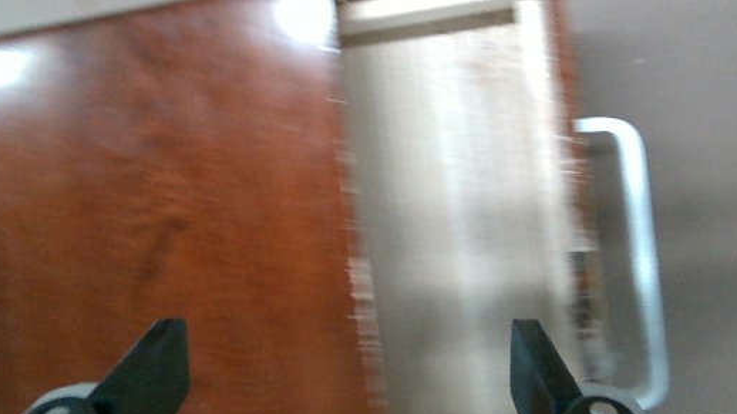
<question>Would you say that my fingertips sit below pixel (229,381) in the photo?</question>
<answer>no</answer>
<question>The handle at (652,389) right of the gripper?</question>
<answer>yes</answer>
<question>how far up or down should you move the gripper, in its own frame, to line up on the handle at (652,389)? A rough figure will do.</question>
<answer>4 inches down</answer>
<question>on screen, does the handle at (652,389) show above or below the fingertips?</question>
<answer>below</answer>
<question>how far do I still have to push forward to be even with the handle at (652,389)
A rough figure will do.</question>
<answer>5 inches</answer>
